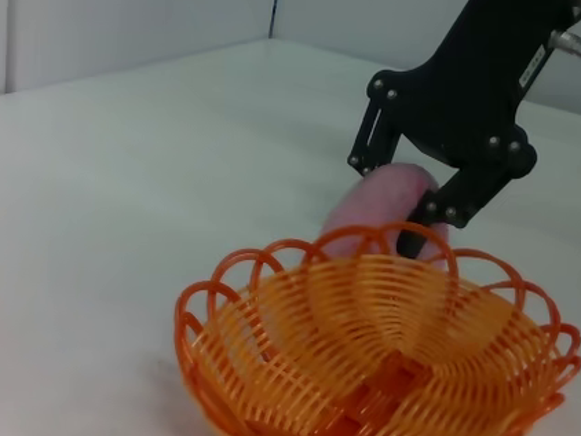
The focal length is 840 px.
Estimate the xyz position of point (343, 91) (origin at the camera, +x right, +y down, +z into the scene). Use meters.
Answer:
(0.044, -0.107, 0.703)

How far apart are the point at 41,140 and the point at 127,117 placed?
3.05 inches

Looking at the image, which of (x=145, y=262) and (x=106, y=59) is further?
(x=106, y=59)

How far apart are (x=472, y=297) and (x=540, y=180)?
0.275m

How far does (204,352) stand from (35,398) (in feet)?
0.200

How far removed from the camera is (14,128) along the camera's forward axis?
49.0 cm

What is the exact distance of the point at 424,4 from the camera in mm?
778

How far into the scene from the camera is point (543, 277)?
1.422ft

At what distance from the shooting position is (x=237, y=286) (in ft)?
1.204

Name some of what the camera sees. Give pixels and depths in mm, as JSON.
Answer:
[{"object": "peach", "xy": [379, 206], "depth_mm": 361}, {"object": "basket", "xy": [373, 387], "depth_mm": 303}]

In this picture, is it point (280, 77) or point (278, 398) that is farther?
point (280, 77)

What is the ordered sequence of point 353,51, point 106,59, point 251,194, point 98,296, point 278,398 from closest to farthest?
point 278,398
point 98,296
point 251,194
point 106,59
point 353,51

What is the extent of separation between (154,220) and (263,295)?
0.129 m

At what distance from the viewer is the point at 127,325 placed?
0.325 m

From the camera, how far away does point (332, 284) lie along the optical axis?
323 mm

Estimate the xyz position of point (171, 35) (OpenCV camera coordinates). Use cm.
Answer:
(-9.8, -15.0, 68.0)

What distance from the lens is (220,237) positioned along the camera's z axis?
40.9cm

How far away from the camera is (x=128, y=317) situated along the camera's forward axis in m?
0.331
